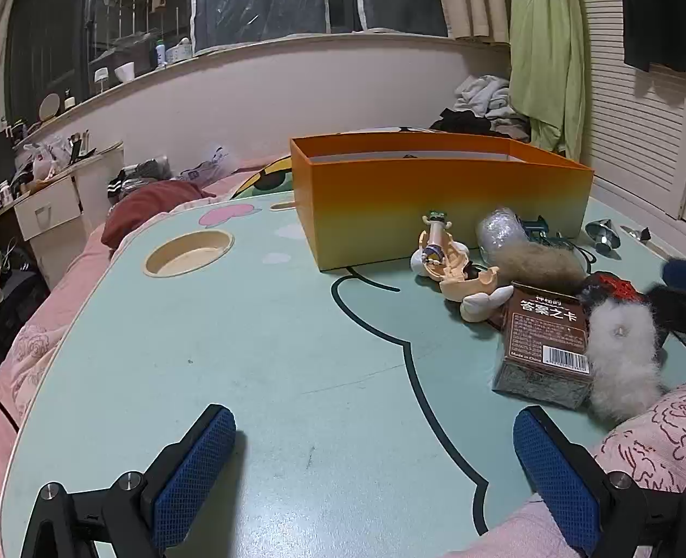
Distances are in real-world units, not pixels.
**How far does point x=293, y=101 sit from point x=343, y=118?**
231 millimeters

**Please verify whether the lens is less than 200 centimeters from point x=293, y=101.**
yes

